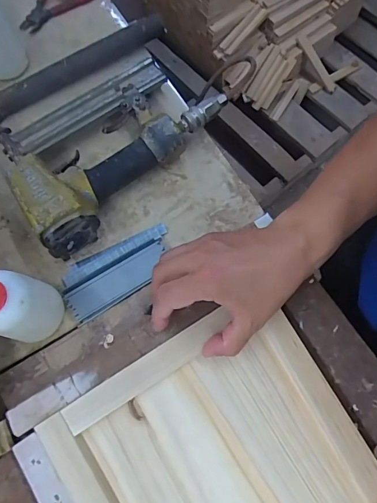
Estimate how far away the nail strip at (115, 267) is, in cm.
41.3
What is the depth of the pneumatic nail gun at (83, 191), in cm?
44.3
